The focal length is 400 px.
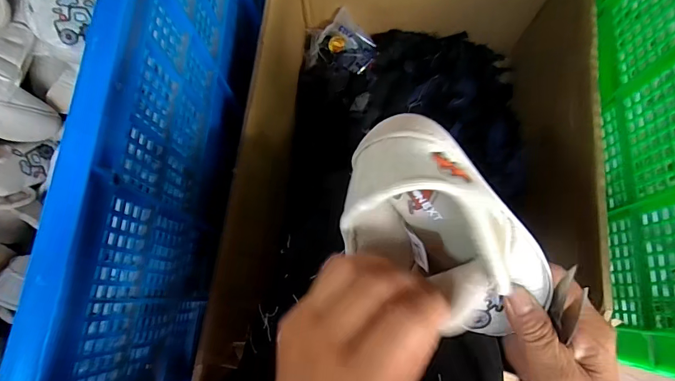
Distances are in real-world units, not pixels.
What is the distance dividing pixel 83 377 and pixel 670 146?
2.091 ft

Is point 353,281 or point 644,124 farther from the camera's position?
point 644,124

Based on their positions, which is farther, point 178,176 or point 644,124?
point 644,124

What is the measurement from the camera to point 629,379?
2.402 ft

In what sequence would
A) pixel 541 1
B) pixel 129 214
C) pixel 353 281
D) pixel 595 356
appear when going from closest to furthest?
pixel 353 281 → pixel 595 356 → pixel 129 214 → pixel 541 1

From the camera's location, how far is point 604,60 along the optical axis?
1.941ft

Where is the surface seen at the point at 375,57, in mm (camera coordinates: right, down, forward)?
(77, -272, 835)

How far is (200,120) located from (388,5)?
1.524 feet

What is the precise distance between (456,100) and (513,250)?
0.634 metres

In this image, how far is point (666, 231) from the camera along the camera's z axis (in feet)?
1.511

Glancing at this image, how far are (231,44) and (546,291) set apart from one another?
0.544 meters

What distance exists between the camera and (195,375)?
0.478 m

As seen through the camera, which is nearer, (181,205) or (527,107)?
(181,205)

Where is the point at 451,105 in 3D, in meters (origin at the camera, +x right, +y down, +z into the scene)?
(0.226, -0.166, 0.800)

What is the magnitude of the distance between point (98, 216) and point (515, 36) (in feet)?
2.725

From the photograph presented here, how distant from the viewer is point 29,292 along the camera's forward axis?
255mm

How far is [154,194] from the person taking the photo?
16.04 inches

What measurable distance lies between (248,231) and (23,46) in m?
0.365

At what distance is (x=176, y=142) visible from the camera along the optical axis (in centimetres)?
44.7

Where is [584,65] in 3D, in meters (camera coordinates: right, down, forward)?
(0.360, -0.182, 0.591)

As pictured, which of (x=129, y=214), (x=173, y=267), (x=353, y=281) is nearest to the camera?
(x=353, y=281)

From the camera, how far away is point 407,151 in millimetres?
194

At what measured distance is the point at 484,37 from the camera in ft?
2.782
